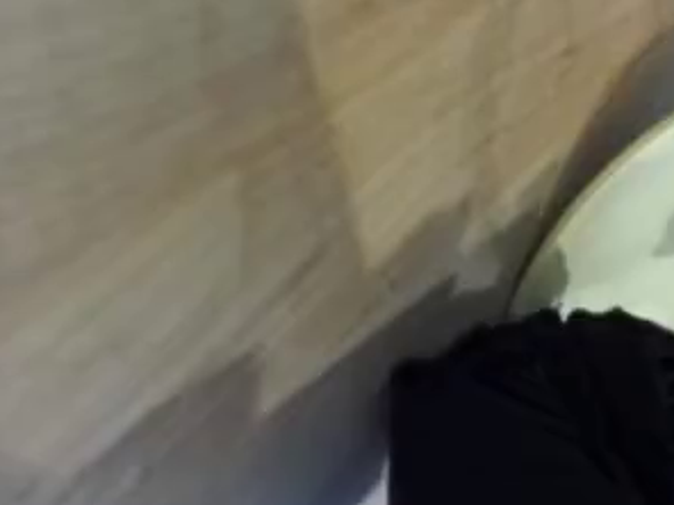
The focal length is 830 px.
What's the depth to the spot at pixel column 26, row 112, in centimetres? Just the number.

6.3

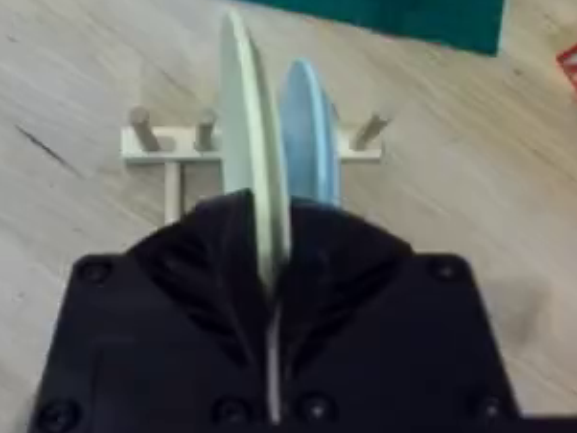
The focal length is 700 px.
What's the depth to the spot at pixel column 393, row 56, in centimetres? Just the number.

36.7

